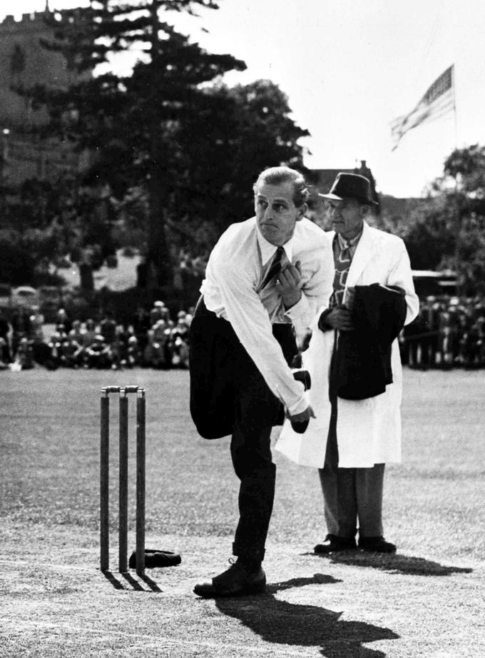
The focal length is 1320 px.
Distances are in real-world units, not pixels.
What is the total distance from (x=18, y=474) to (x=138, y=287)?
4607 cm

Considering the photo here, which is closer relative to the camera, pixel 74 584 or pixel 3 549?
pixel 74 584

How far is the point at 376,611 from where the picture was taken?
230 inches

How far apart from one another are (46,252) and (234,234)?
57800 millimetres

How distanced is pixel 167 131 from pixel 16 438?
38.1 m

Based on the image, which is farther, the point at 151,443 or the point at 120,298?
the point at 120,298

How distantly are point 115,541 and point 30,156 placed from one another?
199 feet

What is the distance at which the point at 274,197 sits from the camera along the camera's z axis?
610 cm

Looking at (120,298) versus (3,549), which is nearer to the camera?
(3,549)

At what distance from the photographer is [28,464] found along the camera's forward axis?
13.5 metres

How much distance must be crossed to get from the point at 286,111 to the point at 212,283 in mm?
45373

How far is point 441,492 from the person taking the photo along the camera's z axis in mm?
11328

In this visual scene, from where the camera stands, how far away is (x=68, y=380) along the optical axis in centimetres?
2973

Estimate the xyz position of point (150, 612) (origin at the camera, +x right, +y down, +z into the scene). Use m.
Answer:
(-0.40, 1.22, 5.66)

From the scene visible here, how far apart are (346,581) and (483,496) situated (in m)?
4.57

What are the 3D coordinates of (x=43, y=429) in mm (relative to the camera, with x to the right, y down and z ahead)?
(-2690, 1367, 17844)

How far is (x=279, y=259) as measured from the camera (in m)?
6.23

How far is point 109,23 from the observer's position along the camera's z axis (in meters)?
49.9

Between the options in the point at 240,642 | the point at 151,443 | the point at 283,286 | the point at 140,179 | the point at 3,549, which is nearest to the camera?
the point at 240,642

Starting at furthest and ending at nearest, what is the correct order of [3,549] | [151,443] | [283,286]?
[151,443] > [3,549] > [283,286]

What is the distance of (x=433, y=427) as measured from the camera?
62.2ft

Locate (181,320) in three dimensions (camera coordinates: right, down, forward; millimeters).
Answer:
(-1697, -228, 36656)

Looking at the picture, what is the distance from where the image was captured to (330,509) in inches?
324
